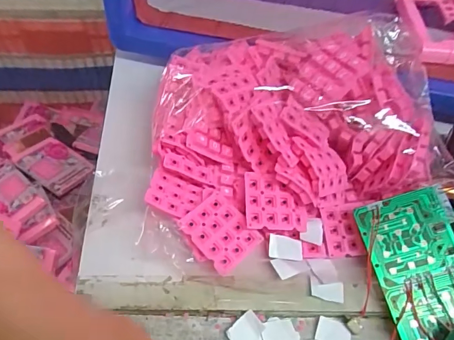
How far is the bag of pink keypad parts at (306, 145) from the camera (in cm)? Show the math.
Opposite edges: (152, 145), (434, 147)
Physical span ≈ 26.1 cm
Span in pixels = sqrt((434 - 152)^2 + (147 - 145)^2) = 282 px
Focal length ≈ 400 px
Distance = focal length * physical span / span in pixels = 400 * 26.1 / 282 = 37.0 cm
